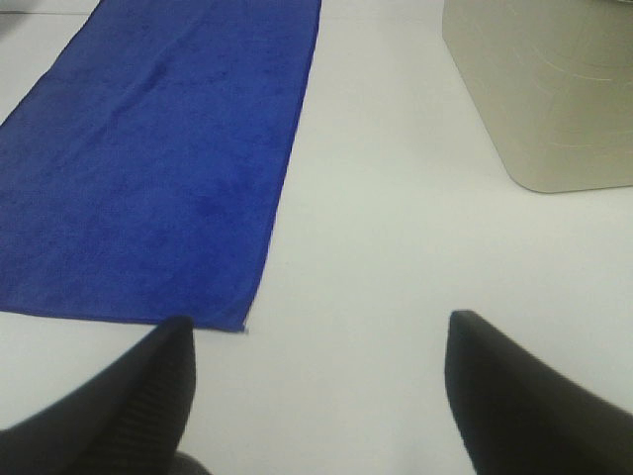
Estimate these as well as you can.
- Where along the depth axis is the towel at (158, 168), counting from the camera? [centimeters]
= 48.5
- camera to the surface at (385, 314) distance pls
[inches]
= 15.0
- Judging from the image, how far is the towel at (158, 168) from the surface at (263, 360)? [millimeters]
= 227
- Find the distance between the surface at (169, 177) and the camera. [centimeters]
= 47.8
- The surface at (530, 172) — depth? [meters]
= 0.426
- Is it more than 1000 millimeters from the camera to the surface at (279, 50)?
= nope
